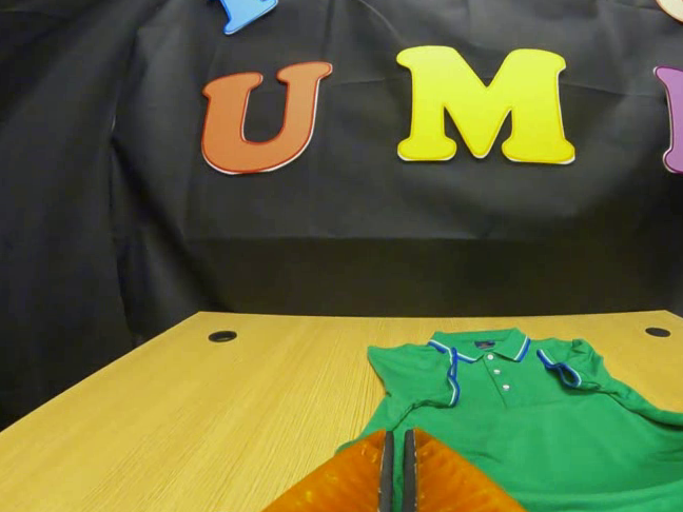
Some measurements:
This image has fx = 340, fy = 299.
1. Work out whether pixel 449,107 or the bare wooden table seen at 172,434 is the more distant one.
My answer is pixel 449,107.
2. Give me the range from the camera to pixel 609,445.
Depth: 188 mm.
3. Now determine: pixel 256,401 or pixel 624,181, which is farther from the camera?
It would be pixel 624,181.
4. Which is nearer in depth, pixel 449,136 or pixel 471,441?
Pixel 471,441, by the look of it.
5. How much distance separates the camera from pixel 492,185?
It's roughly 566 mm from the lens.
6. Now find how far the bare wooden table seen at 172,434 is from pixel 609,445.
Close to 439 mm.
